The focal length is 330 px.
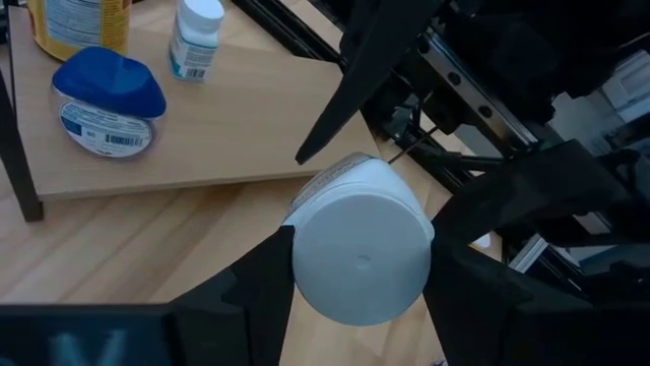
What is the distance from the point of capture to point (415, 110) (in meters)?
0.593

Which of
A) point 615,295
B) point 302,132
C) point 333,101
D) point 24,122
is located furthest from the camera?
point 615,295

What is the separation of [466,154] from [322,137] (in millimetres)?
672

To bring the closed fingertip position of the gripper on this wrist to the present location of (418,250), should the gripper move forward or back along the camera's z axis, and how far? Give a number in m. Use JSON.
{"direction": "back", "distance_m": 0.020}

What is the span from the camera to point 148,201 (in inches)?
12.85

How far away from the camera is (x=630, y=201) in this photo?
0.135 metres

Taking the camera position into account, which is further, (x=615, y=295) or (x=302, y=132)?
(x=615, y=295)

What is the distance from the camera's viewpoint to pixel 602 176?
0.403 ft

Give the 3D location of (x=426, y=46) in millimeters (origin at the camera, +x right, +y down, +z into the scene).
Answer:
(45, -63, 149)

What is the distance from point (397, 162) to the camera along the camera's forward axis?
0.582m

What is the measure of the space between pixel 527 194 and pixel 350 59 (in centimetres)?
9.8

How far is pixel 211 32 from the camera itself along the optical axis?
323 millimetres

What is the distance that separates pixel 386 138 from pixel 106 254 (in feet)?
1.484

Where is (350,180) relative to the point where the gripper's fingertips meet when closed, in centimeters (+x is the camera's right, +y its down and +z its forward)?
(-0.3, -2.1, -1.5)

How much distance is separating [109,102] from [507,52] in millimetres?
242

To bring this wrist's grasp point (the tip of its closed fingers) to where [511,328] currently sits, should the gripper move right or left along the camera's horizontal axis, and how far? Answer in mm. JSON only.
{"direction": "right", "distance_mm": 23}

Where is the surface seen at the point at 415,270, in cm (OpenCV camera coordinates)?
(2.5, 2.4, 9.1)

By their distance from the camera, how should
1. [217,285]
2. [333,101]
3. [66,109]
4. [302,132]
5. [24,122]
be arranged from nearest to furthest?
[217,285], [333,101], [66,109], [24,122], [302,132]

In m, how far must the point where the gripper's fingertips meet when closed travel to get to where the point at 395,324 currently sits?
0.354

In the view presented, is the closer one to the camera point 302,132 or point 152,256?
point 152,256

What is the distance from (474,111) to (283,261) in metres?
0.122

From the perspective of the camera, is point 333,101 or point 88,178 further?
point 88,178

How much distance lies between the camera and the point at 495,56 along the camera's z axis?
0.440ft

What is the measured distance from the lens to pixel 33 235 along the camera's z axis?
26.5 centimetres

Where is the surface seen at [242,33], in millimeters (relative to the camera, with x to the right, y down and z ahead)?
(-137, -246, 528)

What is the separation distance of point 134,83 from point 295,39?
1.341 feet

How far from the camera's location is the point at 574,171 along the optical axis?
0.411 ft
